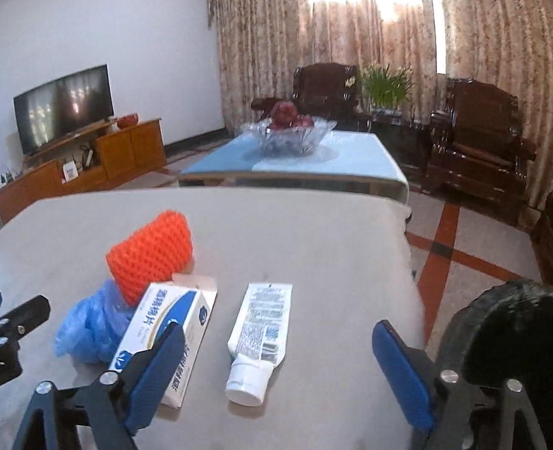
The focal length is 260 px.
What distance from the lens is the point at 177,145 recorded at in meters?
3.27

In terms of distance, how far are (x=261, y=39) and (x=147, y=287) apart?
3550 millimetres

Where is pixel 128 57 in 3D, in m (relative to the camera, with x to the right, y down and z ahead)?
(-1.769, -2.087, 2.272)

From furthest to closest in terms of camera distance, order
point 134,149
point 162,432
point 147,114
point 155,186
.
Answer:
point 147,114 > point 134,149 > point 155,186 > point 162,432

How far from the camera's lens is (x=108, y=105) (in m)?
2.17

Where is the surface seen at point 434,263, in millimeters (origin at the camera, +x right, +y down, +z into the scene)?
(707, 155, 996)

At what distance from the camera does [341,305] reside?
0.756 feet

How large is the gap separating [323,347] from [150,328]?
0.464 feet

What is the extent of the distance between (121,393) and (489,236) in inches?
66.80

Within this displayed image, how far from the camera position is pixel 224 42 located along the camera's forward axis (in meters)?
3.09

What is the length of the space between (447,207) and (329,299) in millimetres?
1654

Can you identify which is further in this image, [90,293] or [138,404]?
[90,293]

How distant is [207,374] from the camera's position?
0.573 ft

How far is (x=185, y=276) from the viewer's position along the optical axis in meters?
0.25

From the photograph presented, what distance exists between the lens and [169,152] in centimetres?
319.9

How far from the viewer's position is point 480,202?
1.50 metres

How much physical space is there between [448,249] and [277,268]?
3.810 ft

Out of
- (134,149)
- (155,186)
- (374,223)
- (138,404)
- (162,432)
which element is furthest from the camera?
(134,149)

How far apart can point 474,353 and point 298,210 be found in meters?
0.32

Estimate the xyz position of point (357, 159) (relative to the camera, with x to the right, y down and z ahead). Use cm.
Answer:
(21.3, -17.5, 64.9)

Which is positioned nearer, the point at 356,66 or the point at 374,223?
the point at 374,223

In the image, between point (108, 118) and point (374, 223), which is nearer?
point (374, 223)

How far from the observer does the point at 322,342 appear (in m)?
0.20
